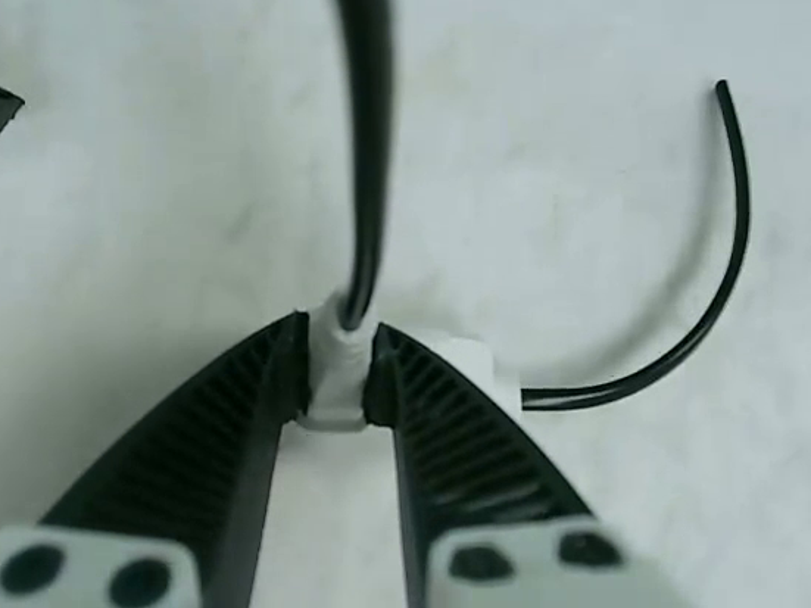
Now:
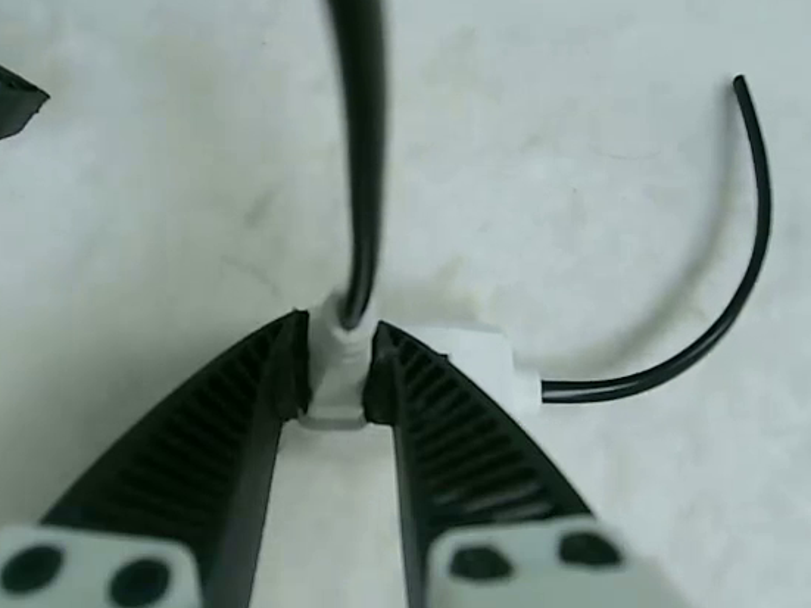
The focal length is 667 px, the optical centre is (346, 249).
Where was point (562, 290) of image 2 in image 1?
[546, 299]
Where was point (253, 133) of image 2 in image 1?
[239, 143]
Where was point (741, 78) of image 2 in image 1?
[723, 83]
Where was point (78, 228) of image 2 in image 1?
[64, 240]
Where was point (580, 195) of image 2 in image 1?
[564, 203]
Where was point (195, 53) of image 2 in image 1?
[180, 63]
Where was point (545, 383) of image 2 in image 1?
[525, 391]
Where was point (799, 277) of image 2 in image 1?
[779, 284]
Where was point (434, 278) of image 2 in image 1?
[420, 288]
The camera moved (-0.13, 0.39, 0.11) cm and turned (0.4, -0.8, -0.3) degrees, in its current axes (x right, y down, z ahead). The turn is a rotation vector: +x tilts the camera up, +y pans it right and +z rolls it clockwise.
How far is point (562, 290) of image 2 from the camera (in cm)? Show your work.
Same point in image 1: (546, 299)
Lens distortion: small
Corrected for the turn = (546, 299) rotated by (-0.4, 0.8, 0.3) degrees = (556, 305)
Shift in y = 305 − 290 = 15 px
Pixels from centre = 305 − 249 = 56 px
Depth = (focal length × move down − pixels from centre × move ahead) ÷ shift = (667 × 0.39 − 56 × 0.11) ÷ 15 = (260.13 − 6.16) ÷ 15 = 253.97 ÷ 15 = 16.9 cm
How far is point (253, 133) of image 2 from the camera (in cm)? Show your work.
Same point in image 1: (239, 143)
Lens distortion: small
Corrected for the turn = (239, 143) rotated by (-0.4, 0.8, 0.3) degrees = (249, 147)
Shift in y = 147 − 133 = 14 px
Pixels from centre = 147 − 249 = -102 px
Depth = (focal length × move down − pixels from centre × move ahead) ÷ shift = (667 × 0.39 − (-102) × 0.11) ÷ 14 = (260.13 − (-11.22)) ÷ 14 = 271.35 ÷ 14 = 19.4 cm
